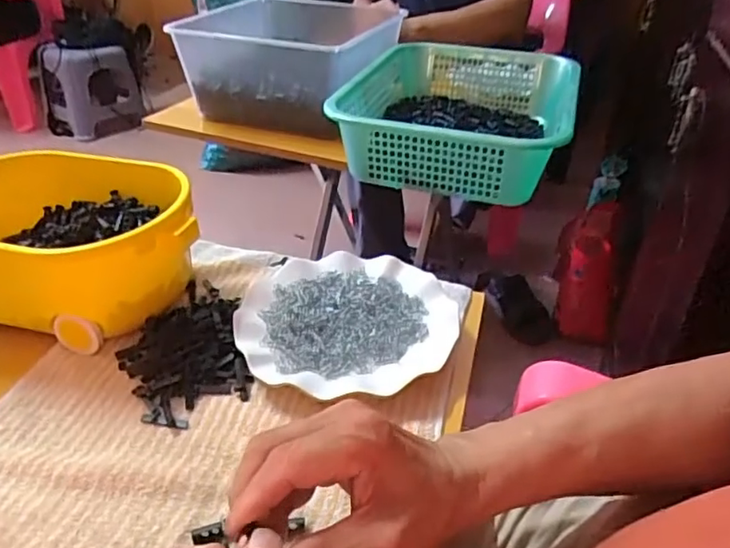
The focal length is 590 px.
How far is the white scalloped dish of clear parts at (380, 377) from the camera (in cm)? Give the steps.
Edge pixels: (234, 313), (458, 338)
True span: about 19.4 cm
Span in the image = sqrt((458 - 234)^2 + (338 - 313)^2) = 225 px
Distance = focal length * true span / span in the image = 590 * 19.4 / 225 = 50.9 cm
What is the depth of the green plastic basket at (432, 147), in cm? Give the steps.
Edge pixels: (323, 107), (573, 135)
True span: about 36.6 cm
Span in the image = sqrt((573 - 323)^2 + (135 - 107)^2) = 252 px
Distance = focal length * true span / span in the image = 590 * 36.6 / 252 = 85.7 cm
